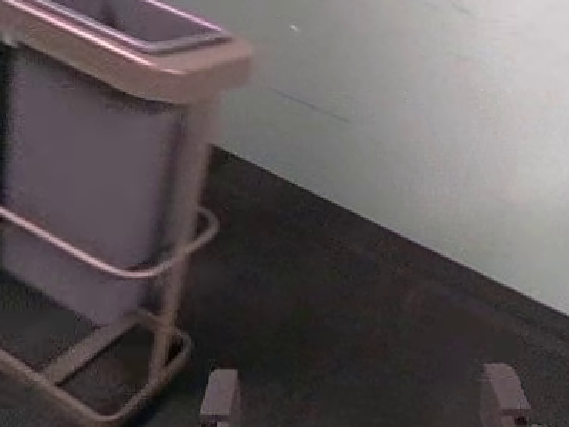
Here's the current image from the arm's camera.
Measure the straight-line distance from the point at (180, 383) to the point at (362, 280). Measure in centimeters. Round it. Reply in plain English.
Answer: The distance from the point at (180, 383) to the point at (362, 280) is 15 centimeters.
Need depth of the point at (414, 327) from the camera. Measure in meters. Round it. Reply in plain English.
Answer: The point at (414, 327) has a depth from the camera of 0.37 meters.
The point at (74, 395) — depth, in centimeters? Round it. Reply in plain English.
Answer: From where the picture was taken, the point at (74, 395) is about 28 centimeters away.
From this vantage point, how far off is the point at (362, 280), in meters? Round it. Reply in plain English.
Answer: From the viewpoint of this photo, the point at (362, 280) is 0.40 meters away.
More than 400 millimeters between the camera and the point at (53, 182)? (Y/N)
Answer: N
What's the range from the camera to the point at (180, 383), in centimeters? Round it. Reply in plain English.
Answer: In camera coordinates, the point at (180, 383) has a depth of 30 centimeters.
